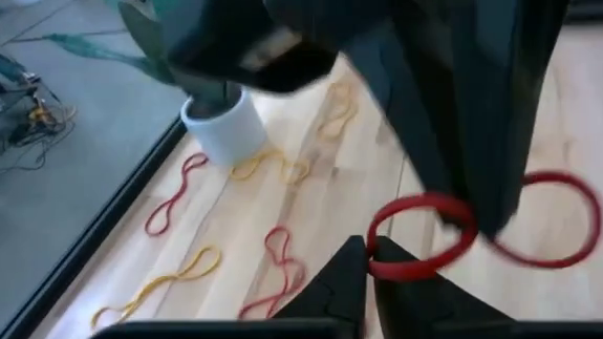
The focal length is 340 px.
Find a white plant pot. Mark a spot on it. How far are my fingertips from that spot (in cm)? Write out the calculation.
Where the fingertips would meet: pixel (370, 250), depth ≈ 11.0 cm
White plant pot: pixel (229, 134), depth ≈ 44.5 cm
Ahead = object depth − fingertip depth = 44.5 − 11.0 = 33.5 cm
Right of the fingertips ≈ -15.4 cm
Down from the fingertips ≈ -9.3 cm
Total distance = √(ahead² + right² + down²) = √(33.5² + (-15.4)² + (-9.3)²) = 38.0 cm
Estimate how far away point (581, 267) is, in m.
0.292
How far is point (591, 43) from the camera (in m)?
0.487
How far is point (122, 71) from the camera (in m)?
3.002
